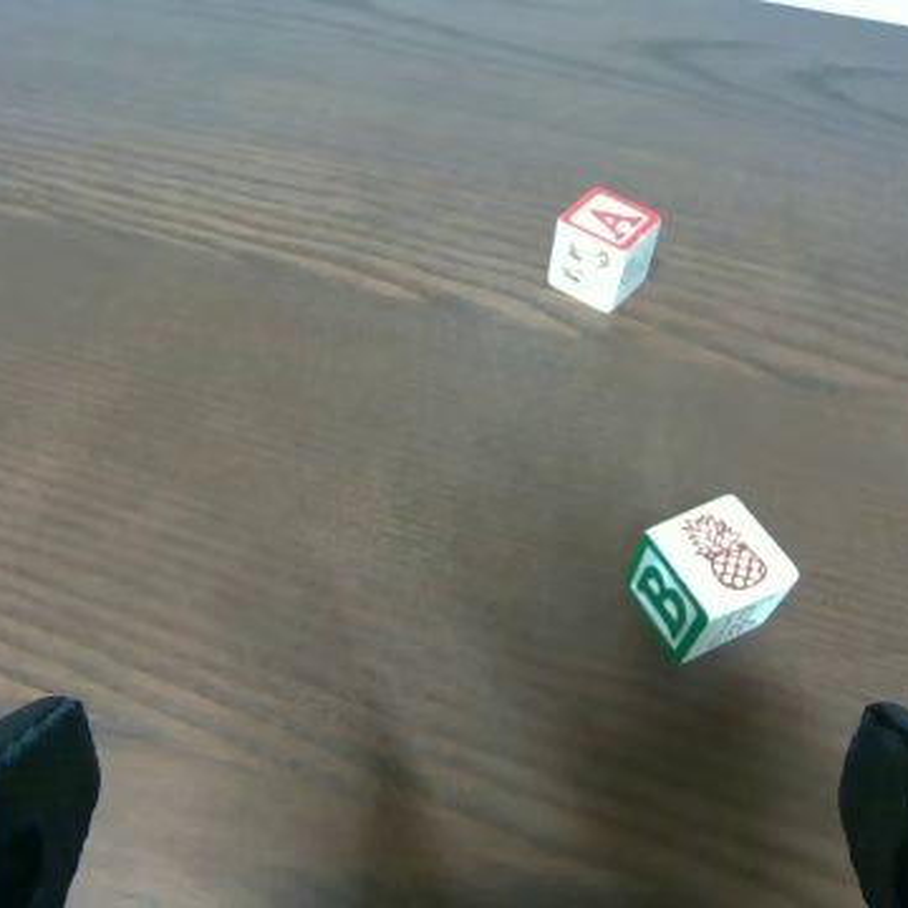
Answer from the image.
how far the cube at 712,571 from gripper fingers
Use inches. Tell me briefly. 5.2 inches away.
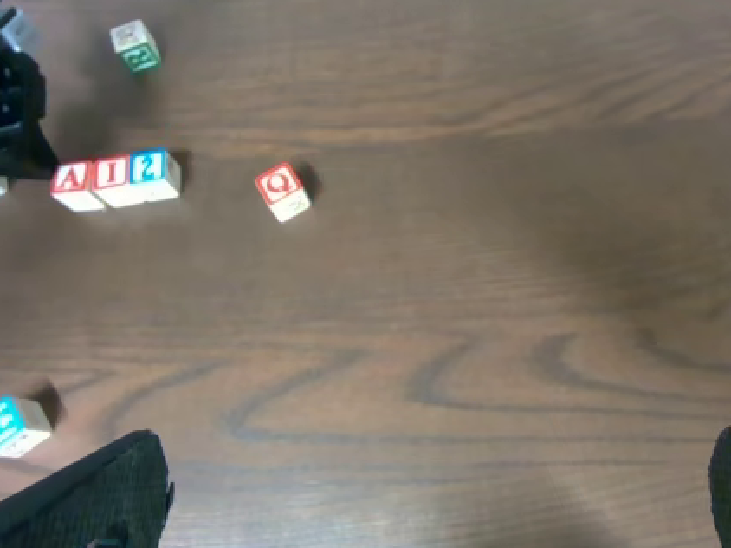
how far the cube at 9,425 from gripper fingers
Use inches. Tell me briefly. 16.5 inches away.
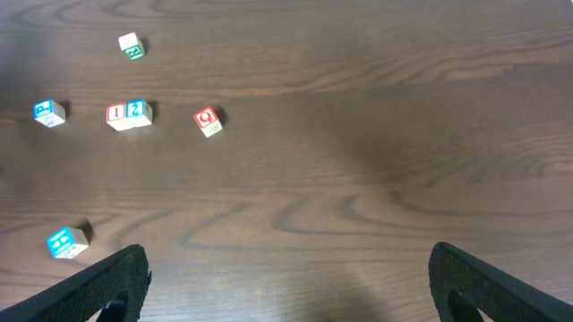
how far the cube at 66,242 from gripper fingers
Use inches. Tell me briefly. 16.5 inches away.
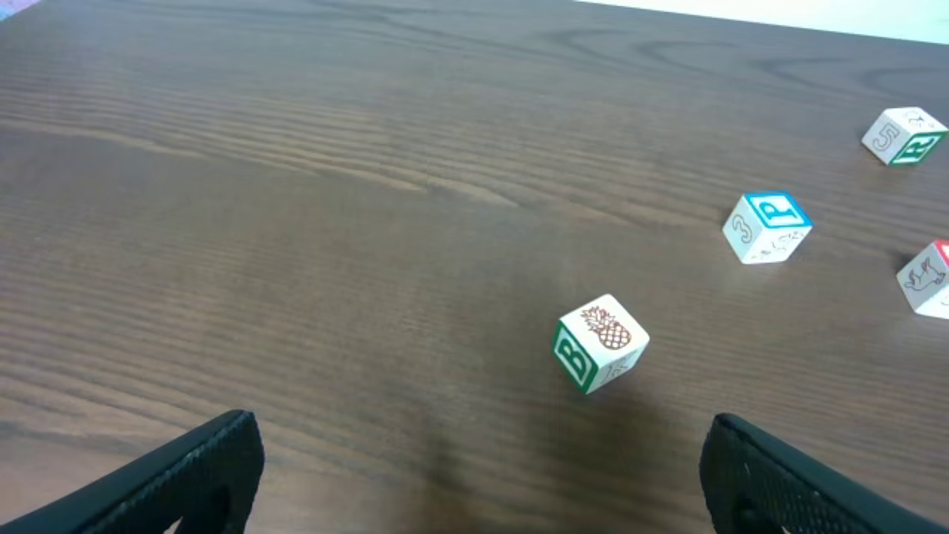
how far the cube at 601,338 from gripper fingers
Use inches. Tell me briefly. 5.2 inches away.
